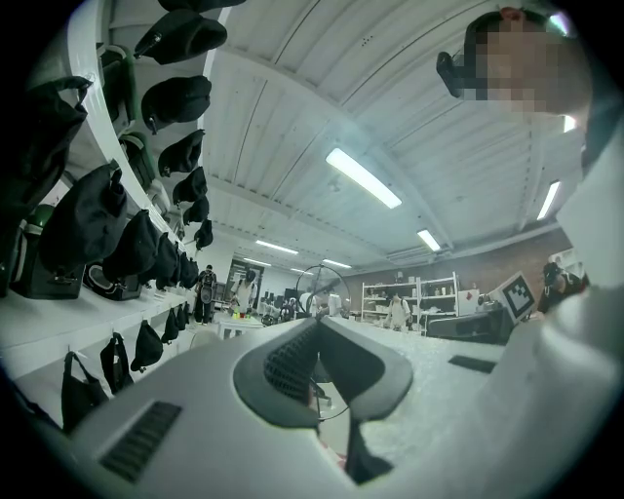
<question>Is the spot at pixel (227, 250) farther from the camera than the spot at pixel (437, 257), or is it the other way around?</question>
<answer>The spot at pixel (227, 250).</answer>
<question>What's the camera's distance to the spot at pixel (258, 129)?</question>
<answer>1.36m.</answer>
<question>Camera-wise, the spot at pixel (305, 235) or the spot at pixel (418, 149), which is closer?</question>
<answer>The spot at pixel (418, 149).</answer>
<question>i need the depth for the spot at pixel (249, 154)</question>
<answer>1.70m.</answer>
